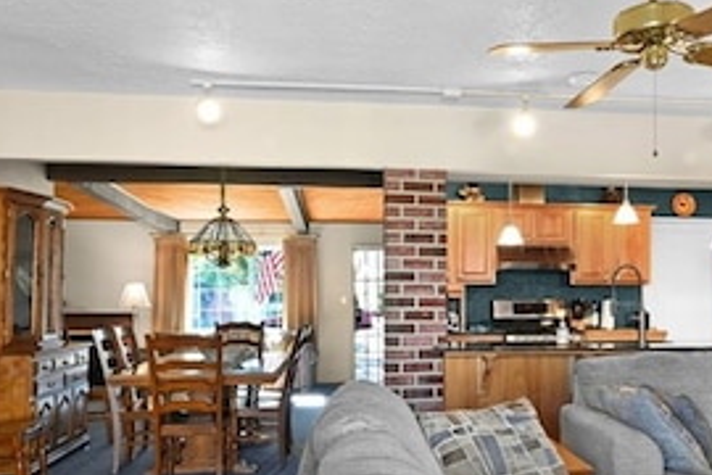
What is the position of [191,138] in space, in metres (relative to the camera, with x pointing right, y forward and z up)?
(-0.94, 4.68, 0.57)

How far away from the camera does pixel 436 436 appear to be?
2.56 m

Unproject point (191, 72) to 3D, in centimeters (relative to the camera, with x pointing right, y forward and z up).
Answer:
(-84, 417, 85)

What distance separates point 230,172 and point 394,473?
4816 millimetres

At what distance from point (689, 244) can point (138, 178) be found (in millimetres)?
5496

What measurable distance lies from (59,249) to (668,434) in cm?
482

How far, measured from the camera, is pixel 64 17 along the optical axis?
341 centimetres

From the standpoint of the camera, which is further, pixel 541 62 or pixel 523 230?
pixel 523 230

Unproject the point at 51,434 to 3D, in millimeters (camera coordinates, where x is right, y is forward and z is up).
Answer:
(-2130, 5572, -1423)

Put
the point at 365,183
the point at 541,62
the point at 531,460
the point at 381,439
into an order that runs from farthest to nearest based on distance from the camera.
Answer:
the point at 365,183, the point at 541,62, the point at 531,460, the point at 381,439

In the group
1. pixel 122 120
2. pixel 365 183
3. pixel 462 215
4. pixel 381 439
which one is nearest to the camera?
pixel 381 439

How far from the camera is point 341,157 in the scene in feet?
15.5

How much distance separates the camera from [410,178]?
483 cm

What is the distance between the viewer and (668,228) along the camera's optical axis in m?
7.66

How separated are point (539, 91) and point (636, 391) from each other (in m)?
1.93

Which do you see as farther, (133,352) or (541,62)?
(133,352)

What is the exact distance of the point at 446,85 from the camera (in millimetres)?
4281

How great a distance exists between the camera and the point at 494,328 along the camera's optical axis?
7237mm

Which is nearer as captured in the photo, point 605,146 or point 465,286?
point 605,146

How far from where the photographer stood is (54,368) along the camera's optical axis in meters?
5.58

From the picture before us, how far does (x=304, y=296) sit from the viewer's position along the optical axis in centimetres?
983

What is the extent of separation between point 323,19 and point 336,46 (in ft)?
1.13

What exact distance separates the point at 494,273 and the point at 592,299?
116 cm
